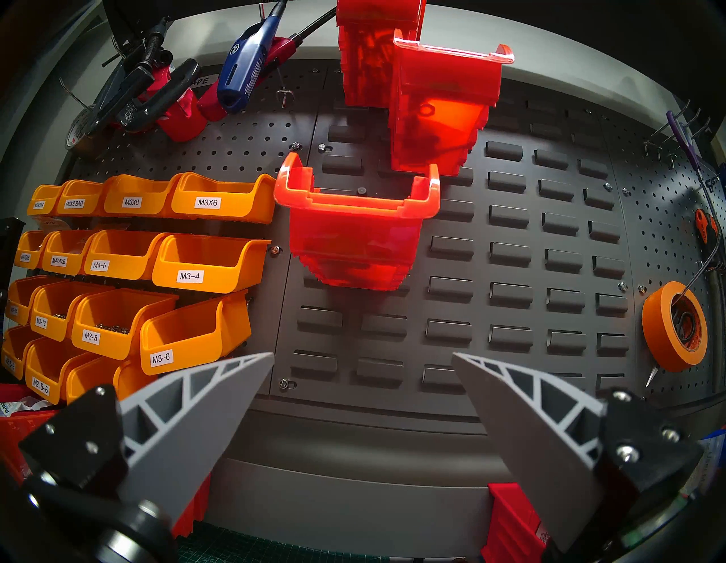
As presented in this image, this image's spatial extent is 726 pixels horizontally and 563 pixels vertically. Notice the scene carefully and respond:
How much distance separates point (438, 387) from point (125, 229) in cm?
45.0

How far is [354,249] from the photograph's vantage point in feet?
0.590

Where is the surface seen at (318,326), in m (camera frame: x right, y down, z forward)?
(-0.050, 0.050, 0.313)

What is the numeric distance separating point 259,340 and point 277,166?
0.228m

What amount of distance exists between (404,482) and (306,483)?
105 millimetres

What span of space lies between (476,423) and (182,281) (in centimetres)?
33.9

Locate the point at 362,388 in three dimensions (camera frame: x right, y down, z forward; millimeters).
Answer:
(1, 115, 298)

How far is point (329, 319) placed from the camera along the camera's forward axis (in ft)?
1.026

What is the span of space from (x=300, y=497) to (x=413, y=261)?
0.833ft

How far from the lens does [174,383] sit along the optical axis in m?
0.071

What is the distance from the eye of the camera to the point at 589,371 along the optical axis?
295 millimetres

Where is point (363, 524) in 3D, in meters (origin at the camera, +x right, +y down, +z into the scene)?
(0.001, 0.238, 0.240)

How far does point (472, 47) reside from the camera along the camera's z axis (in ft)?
1.416

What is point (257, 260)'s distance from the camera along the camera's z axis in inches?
11.45

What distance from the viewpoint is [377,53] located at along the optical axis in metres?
0.276

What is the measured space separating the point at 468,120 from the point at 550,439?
0.870ft

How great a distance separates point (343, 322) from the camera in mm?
313

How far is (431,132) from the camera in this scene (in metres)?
0.261

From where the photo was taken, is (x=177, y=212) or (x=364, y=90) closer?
(x=177, y=212)

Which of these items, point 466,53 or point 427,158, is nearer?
point 466,53

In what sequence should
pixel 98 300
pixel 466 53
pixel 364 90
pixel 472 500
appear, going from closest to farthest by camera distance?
1. pixel 466 53
2. pixel 472 500
3. pixel 98 300
4. pixel 364 90

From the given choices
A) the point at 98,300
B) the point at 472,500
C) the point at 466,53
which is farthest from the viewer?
the point at 98,300
